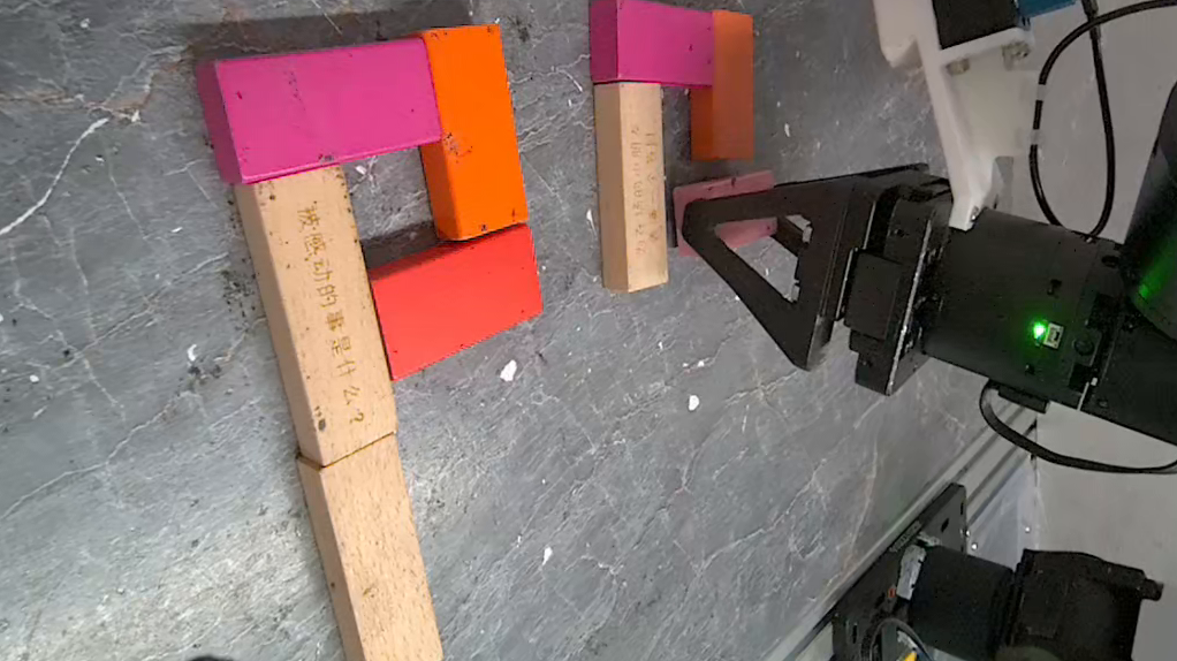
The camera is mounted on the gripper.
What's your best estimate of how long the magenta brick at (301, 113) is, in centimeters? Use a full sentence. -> Taking its longest dimension, the magenta brick at (301, 113) measures about 6.0 cm.
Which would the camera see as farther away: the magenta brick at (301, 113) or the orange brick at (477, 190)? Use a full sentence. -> In this photo, of the magenta brick at (301, 113) and the orange brick at (477, 190), the more distant one is the orange brick.
